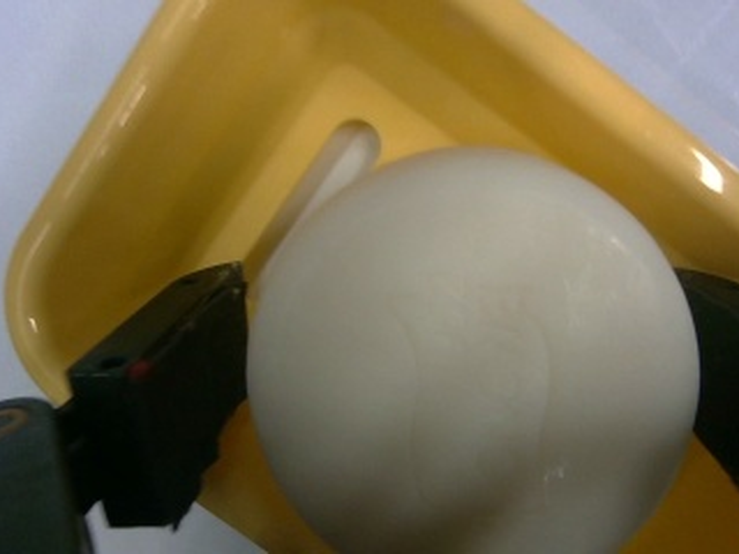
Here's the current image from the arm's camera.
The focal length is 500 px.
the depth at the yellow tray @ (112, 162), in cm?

7.9 centimeters

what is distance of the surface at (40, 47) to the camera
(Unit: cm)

11.8 centimeters

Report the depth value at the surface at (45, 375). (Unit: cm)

8.4 centimeters

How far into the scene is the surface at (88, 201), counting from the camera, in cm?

8.0 centimeters

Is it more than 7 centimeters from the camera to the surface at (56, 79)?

yep

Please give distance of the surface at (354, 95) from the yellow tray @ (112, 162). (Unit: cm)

4.9 centimeters

